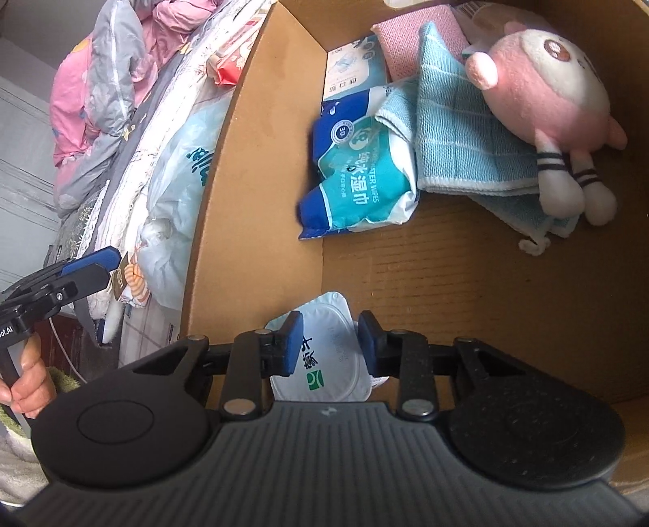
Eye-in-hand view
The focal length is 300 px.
Distance from camera to the cardboard box seen at x=467, y=284: does it exceed 0.08 m? Reply YES or NO.
YES
Distance from camera to the surface at x=403, y=113: does it exceed 0.08 m? Reply YES or NO.
YES
Distance from camera to the surface at x=422, y=93: does it exceed 0.1 m? Reply YES or NO.
YES
Distance from camera to the surface at x=365, y=260: does it exceed 0.3 m? Reply YES or NO.
NO
Distance from camera to the surface at x=160, y=240: does it exceed 0.3 m? Reply YES or NO.
NO
Distance from camera to the surface at x=451, y=364: does it exceed 0.1 m? Reply YES or NO.
NO
